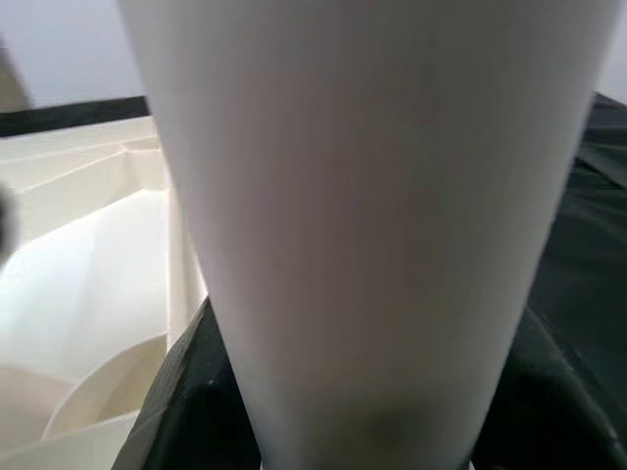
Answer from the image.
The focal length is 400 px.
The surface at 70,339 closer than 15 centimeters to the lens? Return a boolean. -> False
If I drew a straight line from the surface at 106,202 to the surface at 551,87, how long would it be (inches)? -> 12.6 inches.
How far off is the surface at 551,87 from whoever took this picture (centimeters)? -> 4.2 centimeters.
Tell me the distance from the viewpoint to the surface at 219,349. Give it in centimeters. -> 6.3 centimeters.
